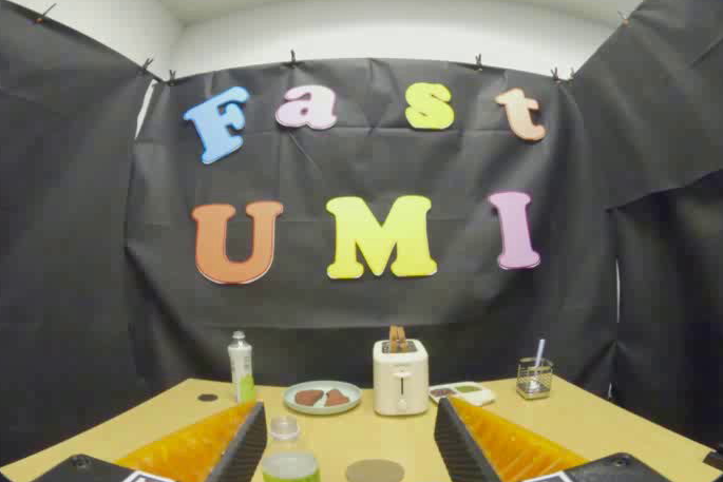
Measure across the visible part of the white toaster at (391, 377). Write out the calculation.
Physical size: about 11.9 cm
Edges: (373, 378), (427, 376)
Size in the image = sqrt((427 - 373)^2 + (378 - 376)^2) = 54 px
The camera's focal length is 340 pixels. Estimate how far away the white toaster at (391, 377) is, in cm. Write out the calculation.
Depth = focal length * physical size / size in the image = 340 * 11.9 / 54 = 74.9 cm
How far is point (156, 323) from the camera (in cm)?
97.2
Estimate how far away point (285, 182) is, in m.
1.067
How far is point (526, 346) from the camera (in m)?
1.005
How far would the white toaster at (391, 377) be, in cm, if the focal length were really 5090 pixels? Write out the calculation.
Depth = focal length * physical size / size in the image = 5090 * 11.9 / 54 = 1121.7 cm
